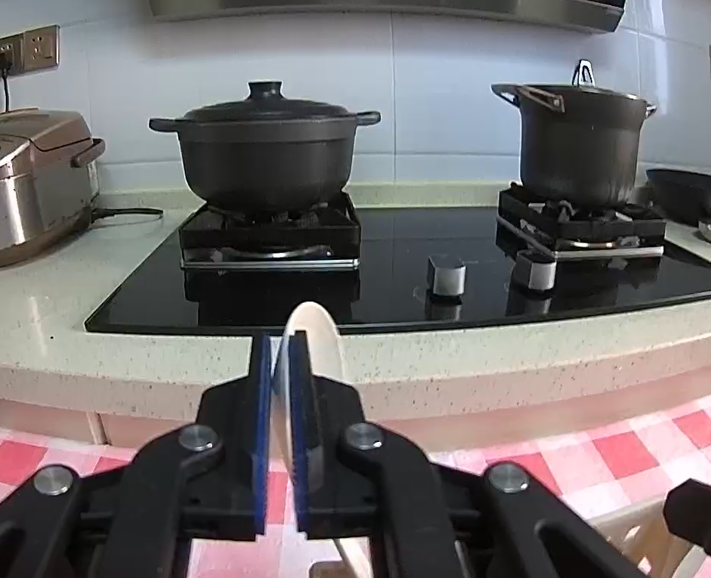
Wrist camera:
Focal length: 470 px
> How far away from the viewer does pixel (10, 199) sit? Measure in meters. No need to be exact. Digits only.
0.49
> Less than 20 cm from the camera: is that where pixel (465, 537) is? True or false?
true
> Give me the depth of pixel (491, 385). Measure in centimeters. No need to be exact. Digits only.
35
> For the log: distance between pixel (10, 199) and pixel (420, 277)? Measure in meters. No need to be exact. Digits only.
0.54
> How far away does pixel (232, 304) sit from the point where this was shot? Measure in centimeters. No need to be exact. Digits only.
44
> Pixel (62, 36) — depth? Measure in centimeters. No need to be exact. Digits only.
70
